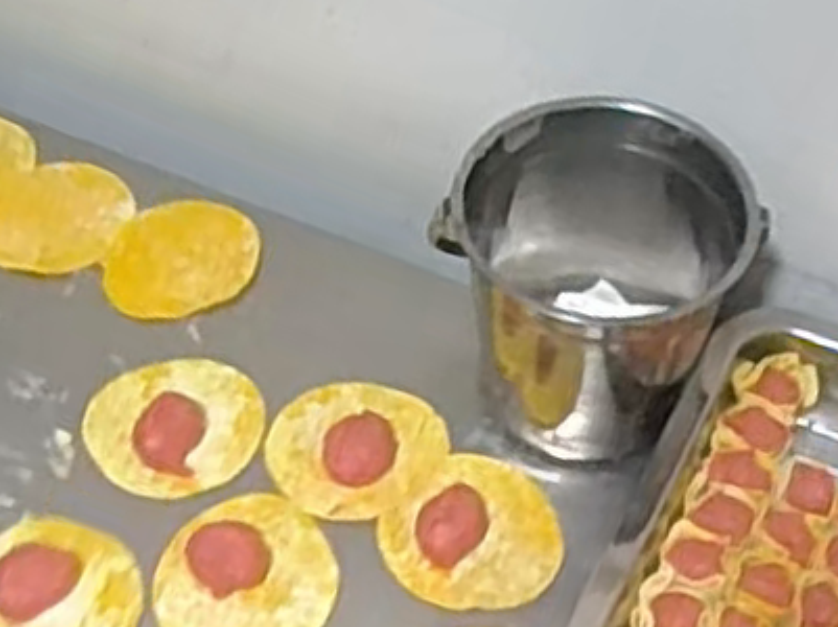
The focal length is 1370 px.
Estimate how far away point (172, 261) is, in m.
0.756
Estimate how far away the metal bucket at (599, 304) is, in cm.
66.8
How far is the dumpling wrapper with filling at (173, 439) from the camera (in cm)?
69.1
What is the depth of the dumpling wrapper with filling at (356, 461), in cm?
68.9
